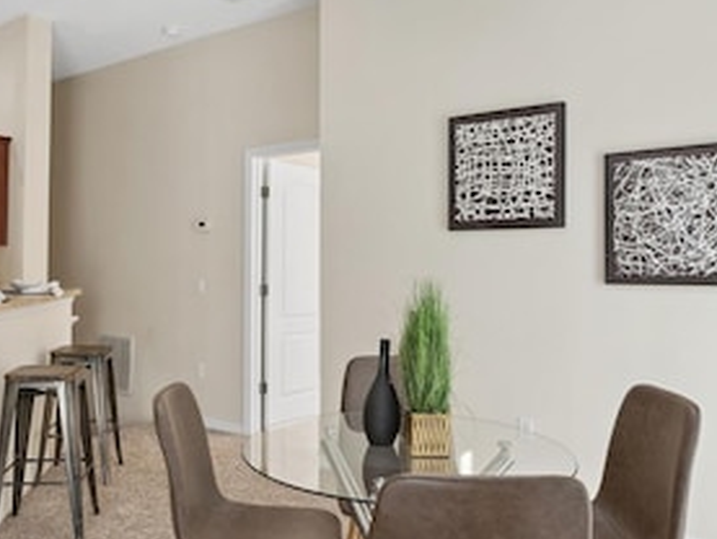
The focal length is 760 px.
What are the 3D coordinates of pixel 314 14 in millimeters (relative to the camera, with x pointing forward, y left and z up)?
(5180, 311, 1648)

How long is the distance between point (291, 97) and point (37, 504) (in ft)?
10.0

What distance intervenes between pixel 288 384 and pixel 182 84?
2.41m

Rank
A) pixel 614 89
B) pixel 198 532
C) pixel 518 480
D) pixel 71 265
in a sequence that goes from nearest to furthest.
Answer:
pixel 518 480, pixel 198 532, pixel 614 89, pixel 71 265

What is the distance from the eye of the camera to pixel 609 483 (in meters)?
2.30

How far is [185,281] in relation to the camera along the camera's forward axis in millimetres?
5770

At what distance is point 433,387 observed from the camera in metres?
2.13

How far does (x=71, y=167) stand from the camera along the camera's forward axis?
21.4 ft

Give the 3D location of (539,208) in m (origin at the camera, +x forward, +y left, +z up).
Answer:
(3.76, -0.85, 0.27)

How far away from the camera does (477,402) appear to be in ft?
12.6

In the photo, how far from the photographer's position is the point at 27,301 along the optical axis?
3809 mm

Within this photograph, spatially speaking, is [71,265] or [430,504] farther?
[71,265]

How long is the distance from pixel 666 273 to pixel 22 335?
123 inches

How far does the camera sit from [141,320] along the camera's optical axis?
6.03 meters

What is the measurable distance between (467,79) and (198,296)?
2693mm

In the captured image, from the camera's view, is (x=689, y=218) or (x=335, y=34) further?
(x=335, y=34)

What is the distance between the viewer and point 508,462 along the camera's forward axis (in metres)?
1.97

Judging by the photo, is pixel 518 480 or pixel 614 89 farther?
pixel 614 89

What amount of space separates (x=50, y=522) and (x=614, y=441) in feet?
8.61

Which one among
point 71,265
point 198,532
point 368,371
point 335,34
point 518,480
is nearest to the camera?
point 518,480

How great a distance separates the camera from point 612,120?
3.59 m

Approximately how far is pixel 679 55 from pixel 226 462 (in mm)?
3254

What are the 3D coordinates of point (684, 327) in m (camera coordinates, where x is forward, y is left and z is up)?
(3.38, -1.38, -0.27)
